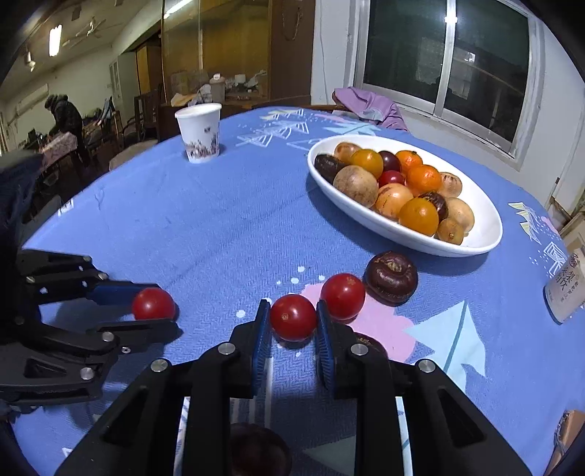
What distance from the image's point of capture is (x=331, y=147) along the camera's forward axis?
0.286 meters

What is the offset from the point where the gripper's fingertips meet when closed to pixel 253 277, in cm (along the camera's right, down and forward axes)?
(-3.2, -1.5, 4.0)

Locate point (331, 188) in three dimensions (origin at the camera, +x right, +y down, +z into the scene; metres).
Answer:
(0.032, -0.053, 0.187)

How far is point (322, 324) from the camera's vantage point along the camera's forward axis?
10.1 cm

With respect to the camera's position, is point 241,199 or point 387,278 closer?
point 387,278

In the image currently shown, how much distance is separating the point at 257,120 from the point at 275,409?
1.778 feet

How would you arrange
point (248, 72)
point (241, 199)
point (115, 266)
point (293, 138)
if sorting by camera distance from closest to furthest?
1. point (115, 266)
2. point (241, 199)
3. point (293, 138)
4. point (248, 72)

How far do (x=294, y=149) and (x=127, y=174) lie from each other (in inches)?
11.31

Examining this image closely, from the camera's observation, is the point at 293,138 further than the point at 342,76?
No

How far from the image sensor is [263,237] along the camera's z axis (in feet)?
0.655

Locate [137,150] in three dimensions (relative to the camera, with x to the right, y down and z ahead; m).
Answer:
(-1.226, -0.777, 1.320)

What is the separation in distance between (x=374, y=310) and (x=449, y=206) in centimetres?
14.5

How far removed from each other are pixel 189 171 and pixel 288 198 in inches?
6.49

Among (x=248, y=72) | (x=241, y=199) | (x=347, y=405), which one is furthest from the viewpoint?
(x=248, y=72)

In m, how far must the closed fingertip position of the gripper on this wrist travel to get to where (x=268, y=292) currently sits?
0.038

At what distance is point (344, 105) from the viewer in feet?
3.124

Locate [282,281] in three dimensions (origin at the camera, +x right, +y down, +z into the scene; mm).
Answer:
(-9, 23, 168)

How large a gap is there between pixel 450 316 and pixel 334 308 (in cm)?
10.4

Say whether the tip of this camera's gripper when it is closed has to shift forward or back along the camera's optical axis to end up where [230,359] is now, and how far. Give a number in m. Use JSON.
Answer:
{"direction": "back", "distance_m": 0.056}

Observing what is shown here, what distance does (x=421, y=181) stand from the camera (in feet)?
0.717

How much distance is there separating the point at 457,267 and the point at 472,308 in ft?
0.155

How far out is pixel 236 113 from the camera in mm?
982

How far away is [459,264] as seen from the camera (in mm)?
182

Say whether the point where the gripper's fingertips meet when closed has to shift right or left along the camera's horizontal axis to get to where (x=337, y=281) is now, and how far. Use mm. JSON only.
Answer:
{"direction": "right", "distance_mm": 26}

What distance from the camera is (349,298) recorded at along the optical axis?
13.1cm

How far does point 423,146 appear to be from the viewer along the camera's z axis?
0.397 m
